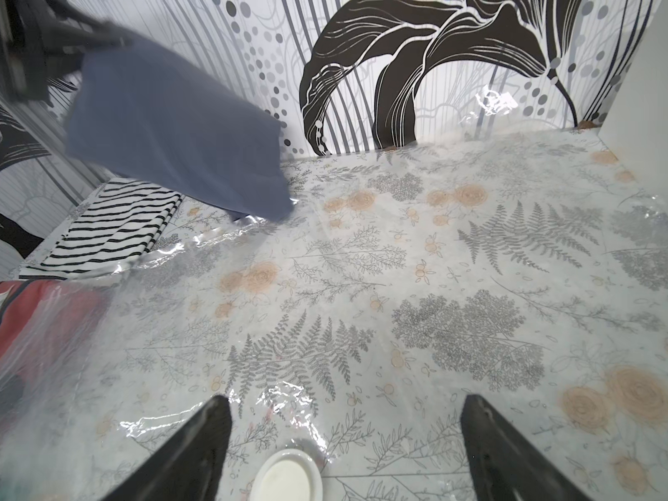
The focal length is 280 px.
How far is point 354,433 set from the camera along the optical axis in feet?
0.76

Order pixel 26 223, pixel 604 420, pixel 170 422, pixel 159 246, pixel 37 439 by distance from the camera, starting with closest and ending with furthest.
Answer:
pixel 604 420
pixel 170 422
pixel 37 439
pixel 159 246
pixel 26 223

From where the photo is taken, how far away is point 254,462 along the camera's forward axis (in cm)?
23.7

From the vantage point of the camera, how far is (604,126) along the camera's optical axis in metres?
0.36

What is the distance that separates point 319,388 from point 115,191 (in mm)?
577

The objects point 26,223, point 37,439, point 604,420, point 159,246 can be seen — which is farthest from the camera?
point 26,223

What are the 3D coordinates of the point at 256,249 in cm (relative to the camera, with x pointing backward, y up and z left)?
(-39.4, 0.1, 10.6)

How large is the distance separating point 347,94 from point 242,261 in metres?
0.30

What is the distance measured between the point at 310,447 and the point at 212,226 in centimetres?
33.4

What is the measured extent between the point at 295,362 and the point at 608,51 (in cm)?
53.9

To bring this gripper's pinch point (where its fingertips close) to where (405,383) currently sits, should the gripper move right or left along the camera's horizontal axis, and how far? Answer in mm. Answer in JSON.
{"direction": "right", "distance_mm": 59}

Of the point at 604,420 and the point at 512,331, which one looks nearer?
the point at 604,420

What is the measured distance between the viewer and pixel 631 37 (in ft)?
1.13

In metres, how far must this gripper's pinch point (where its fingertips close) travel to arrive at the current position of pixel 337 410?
0.17

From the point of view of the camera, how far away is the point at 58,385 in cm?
33.0

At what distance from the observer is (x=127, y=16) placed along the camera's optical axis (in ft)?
1.43

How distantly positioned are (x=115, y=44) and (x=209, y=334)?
298 millimetres

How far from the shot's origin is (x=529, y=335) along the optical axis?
0.799 ft

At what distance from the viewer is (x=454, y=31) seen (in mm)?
374

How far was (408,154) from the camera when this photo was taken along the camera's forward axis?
44.6cm

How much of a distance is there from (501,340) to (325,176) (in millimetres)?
331

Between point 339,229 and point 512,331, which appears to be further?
point 339,229

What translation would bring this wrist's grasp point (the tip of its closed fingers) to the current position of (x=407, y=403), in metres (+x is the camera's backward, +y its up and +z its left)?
(-0.141, -0.070, -0.058)

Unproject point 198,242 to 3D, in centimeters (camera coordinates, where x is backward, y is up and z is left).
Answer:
(-43.3, 1.1, 20.4)

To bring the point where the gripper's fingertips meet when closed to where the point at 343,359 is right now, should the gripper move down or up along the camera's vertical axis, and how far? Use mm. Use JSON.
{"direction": "down", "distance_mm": 47}

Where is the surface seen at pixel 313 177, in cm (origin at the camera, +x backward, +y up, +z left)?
(-46.9, 11.3, 3.3)

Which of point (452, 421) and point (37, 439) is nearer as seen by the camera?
point (452, 421)
